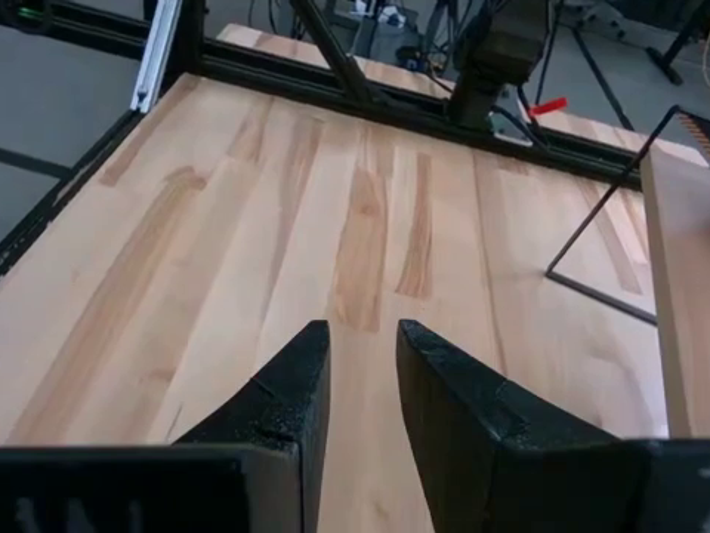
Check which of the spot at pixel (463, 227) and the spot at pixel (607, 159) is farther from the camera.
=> the spot at pixel (607, 159)
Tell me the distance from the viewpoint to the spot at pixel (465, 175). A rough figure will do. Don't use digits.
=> fifty-seven centimetres
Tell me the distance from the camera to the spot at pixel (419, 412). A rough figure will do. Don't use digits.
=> nine centimetres
